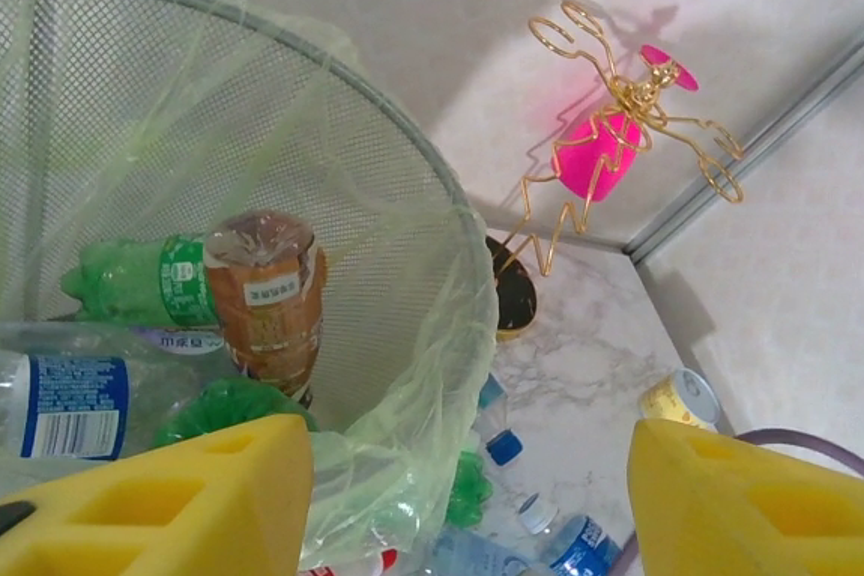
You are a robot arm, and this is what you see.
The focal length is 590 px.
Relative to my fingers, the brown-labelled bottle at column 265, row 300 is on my left.
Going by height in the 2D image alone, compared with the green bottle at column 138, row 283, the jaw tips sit lower.
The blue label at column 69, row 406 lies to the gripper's left.
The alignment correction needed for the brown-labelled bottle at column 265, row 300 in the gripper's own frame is 108 millimeters left and 93 millimeters down.
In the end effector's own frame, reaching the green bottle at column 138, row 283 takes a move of 206 millimeters left, 115 millimeters down and 235 millimeters forward.
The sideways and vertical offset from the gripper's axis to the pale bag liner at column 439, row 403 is 12 millimeters left and 83 millimeters down.
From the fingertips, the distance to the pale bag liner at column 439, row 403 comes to 129 millimeters.
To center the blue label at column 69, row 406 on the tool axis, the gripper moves 191 millimeters left and 123 millimeters down.
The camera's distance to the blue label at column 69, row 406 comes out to 277 millimeters.
